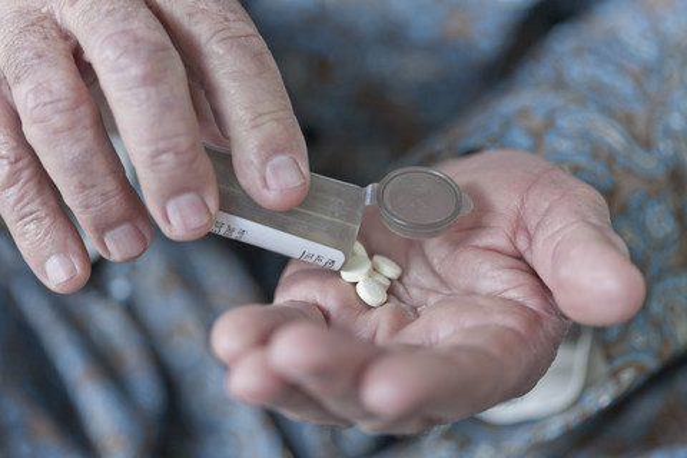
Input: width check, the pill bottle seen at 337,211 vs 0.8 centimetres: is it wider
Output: yes
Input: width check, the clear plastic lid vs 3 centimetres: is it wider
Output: no
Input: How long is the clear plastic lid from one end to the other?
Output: 2.4 centimetres
